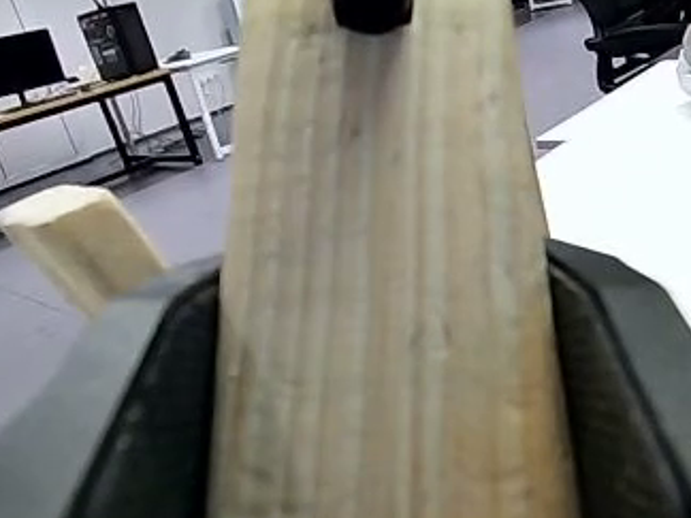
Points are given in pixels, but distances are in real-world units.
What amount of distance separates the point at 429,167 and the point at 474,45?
20 mm

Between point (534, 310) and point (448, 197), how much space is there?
0.058ft

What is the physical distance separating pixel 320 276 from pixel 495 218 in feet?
0.076

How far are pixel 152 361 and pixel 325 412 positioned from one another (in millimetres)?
20

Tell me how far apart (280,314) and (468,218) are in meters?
0.026

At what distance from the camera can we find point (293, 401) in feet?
0.242

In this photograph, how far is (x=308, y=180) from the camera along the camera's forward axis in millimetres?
85

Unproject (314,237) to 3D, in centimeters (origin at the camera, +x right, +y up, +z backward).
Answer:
(-0.4, 0.3, -8.2)

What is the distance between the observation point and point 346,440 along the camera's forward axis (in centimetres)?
7.2

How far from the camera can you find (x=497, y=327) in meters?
0.076

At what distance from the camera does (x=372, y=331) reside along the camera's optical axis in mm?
77

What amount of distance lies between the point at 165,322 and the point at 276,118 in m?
0.033

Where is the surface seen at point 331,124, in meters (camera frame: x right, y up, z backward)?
(-0.002, 0.018, -0.087)

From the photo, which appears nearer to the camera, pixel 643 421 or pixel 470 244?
pixel 643 421

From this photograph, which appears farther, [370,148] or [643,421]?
[370,148]

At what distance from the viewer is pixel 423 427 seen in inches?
2.83

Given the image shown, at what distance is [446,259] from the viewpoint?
3.13 inches

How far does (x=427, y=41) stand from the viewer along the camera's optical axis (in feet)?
0.298

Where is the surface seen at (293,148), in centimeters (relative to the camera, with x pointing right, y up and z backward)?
(-0.7, 1.5, -8.6)

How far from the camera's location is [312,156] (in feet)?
0.282
